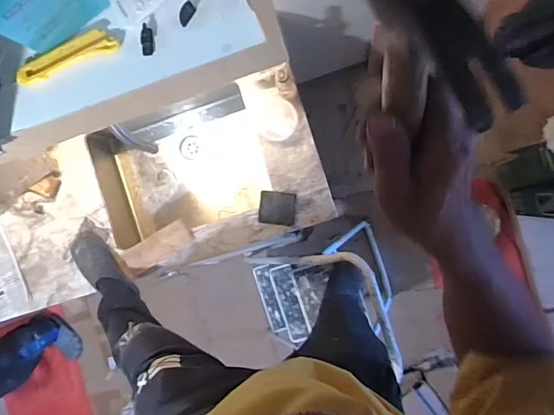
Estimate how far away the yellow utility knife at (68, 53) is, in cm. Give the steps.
Edge pixels: (16, 79), (117, 38)
Physical size parallel to the image plane ≈ 14.2 cm
Size in the image = √((117 - 16)² + (79 - 38)²) = 109 px
Focal length ≈ 450 px
Depth = focal length · physical size / size in the image = 450 · 14.2 / 109 = 58.6 cm
